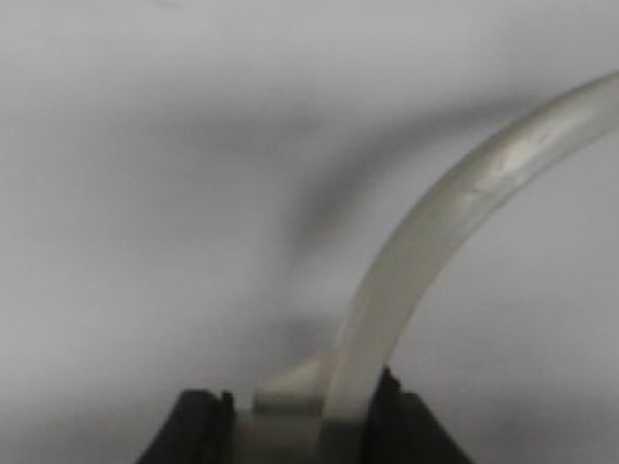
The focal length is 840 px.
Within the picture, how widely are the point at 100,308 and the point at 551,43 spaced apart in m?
0.116

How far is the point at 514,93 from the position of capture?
19.2cm

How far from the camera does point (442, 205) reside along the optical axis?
4.51 inches

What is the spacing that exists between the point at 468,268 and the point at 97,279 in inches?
3.24

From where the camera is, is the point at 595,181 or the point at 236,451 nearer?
the point at 236,451

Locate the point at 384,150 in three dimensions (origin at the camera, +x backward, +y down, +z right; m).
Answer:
(-0.188, -0.018, 0.017)

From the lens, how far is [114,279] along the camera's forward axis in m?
0.181

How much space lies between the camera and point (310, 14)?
0.185 meters

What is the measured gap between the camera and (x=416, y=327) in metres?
0.190

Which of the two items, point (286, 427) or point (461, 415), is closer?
point (286, 427)

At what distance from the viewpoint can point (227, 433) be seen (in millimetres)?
115

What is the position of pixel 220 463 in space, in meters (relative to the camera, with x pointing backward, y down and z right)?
(-0.105, 0.029, -0.011)

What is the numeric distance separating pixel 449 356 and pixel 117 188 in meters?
0.082

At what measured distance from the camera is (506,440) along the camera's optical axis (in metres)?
0.192

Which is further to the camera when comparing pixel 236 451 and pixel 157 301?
pixel 157 301

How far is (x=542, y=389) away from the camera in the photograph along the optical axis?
0.193 meters

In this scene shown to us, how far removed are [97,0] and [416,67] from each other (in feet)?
0.230

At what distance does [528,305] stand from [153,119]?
3.67 inches

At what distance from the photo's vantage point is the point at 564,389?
0.193 metres

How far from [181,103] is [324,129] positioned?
1.24 inches

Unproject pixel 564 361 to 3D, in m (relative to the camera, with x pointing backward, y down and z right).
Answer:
(-0.193, 0.030, 0.058)
